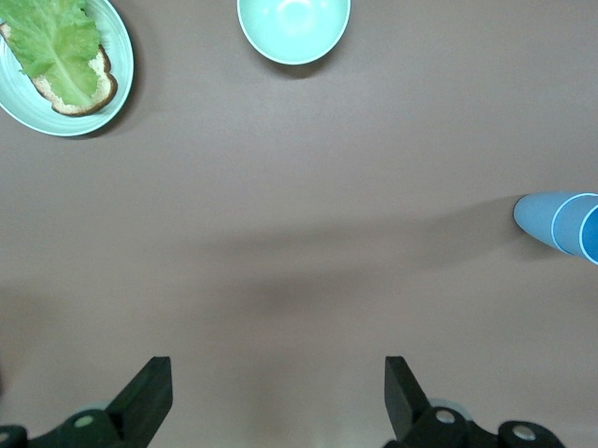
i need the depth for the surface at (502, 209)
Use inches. About 20.8 inches.
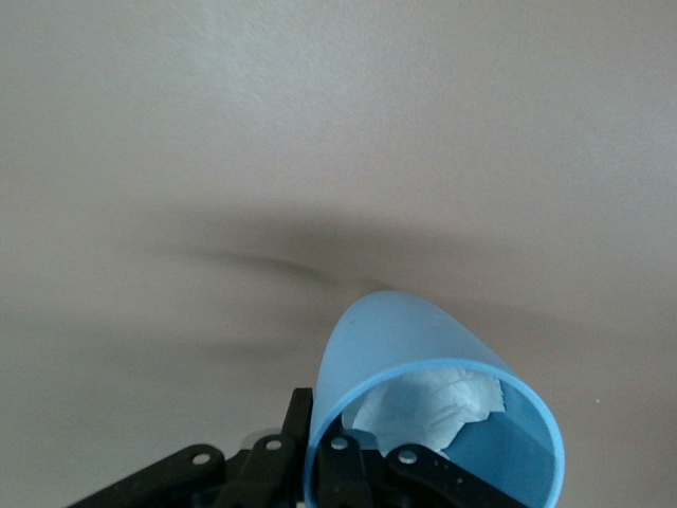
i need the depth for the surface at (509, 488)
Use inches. About 5.5 inches.
